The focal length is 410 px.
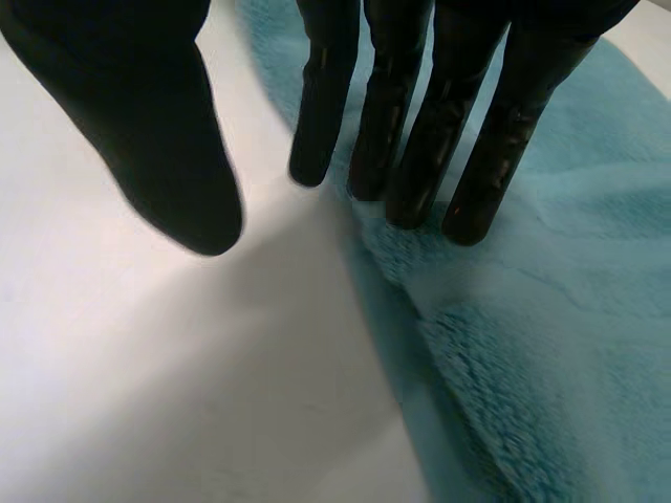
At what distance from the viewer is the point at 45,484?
5.19 inches
